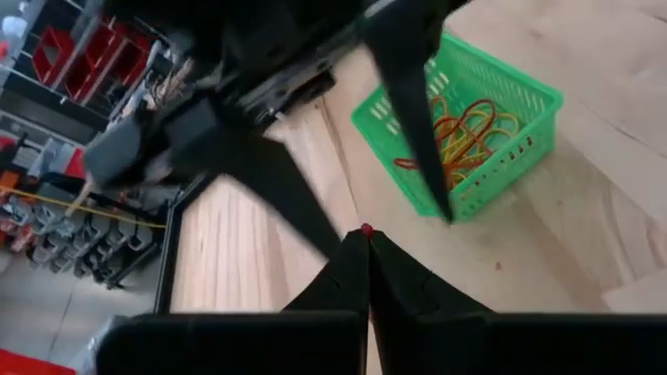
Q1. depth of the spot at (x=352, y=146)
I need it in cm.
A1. 40.5 centimeters from the camera.

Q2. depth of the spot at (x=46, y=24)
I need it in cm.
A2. 319.1 centimeters from the camera.

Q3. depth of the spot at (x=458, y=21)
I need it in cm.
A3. 37.1 centimeters from the camera.

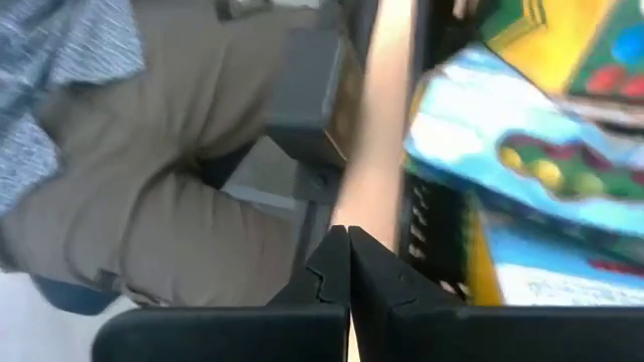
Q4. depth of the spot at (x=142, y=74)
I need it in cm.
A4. 43.0 centimeters from the camera.

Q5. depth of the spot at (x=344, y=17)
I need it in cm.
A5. 18.8 centimeters from the camera.

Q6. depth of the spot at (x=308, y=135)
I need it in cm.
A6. 12.5 centimeters from the camera.

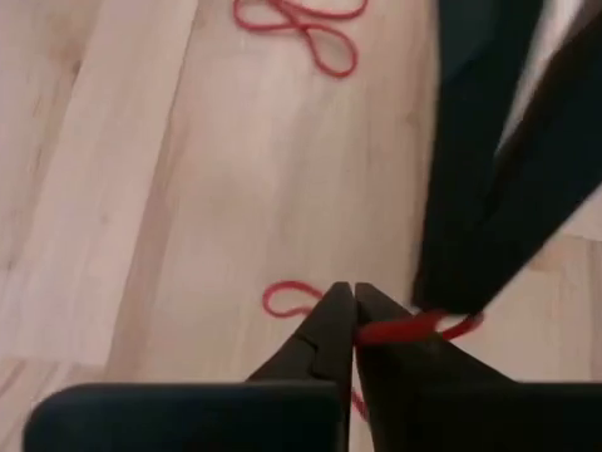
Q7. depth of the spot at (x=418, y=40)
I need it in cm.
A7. 24.6 centimeters from the camera.

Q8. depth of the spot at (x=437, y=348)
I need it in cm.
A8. 6.9 centimeters from the camera.

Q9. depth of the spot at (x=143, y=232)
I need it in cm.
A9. 19.5 centimeters from the camera.

